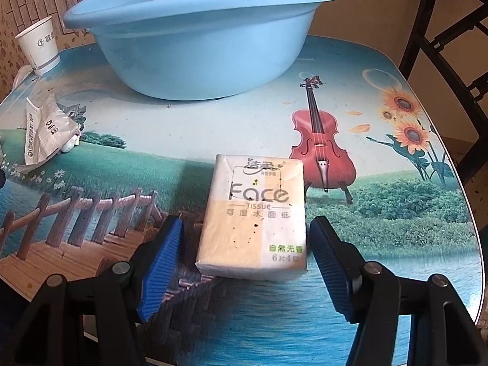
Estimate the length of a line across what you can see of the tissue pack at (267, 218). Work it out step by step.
Real span ≈ 4.5 cm
Edge pixels: (205, 215), (304, 220)
Apparent span = √((304 - 205)² + (220 - 215)²) = 99 px
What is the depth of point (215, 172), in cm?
12.4
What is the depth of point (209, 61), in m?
0.15
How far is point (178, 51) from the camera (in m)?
0.14
